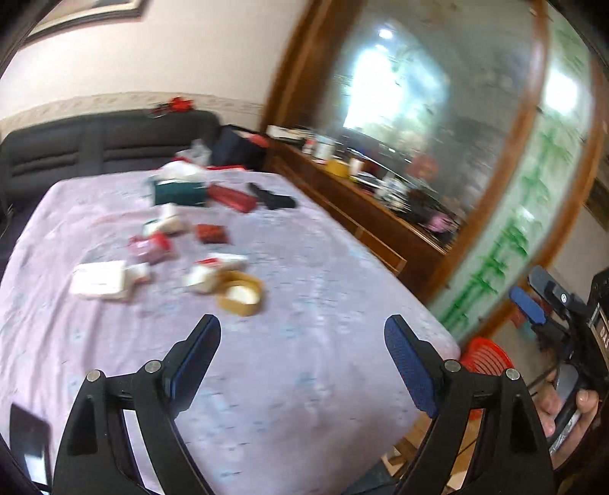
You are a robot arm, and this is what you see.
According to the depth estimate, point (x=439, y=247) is 66.2 centimeters from the camera.
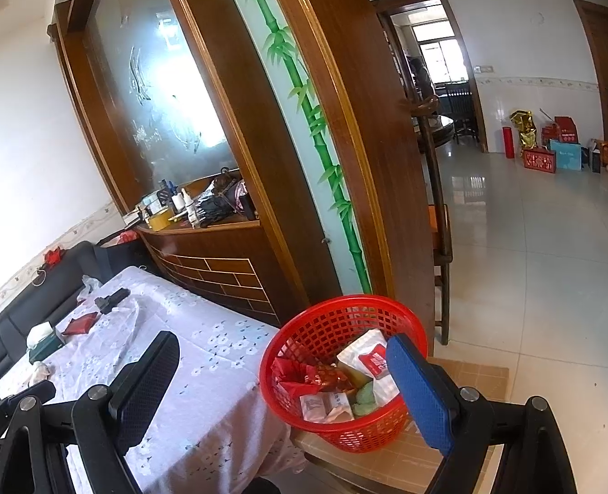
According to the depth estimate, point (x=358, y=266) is 74.6 centimeters from the camera.
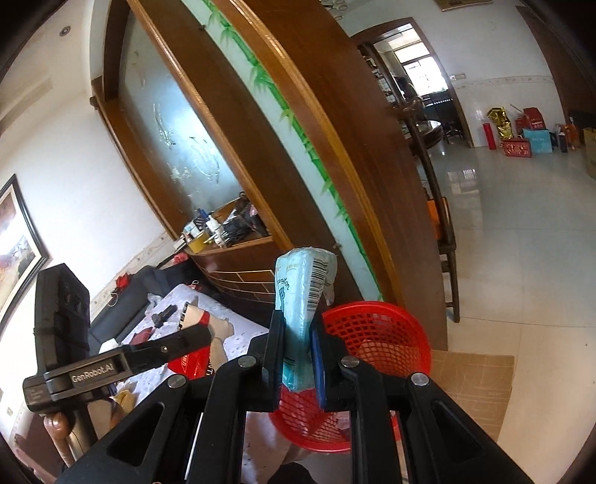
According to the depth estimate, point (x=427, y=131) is 125.9 centimeters from the camera.
